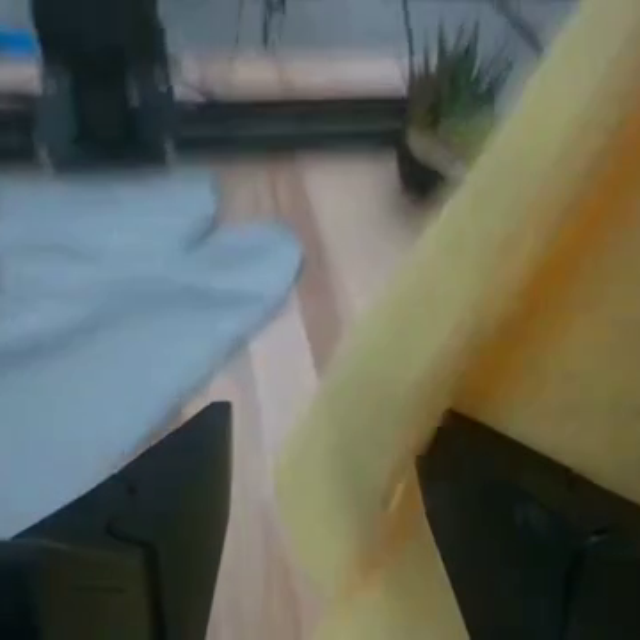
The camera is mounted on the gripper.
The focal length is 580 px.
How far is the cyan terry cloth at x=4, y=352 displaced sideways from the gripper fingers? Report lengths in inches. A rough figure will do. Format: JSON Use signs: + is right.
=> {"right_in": -8}
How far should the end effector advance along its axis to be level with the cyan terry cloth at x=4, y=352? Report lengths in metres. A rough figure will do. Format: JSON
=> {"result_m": 0.27}
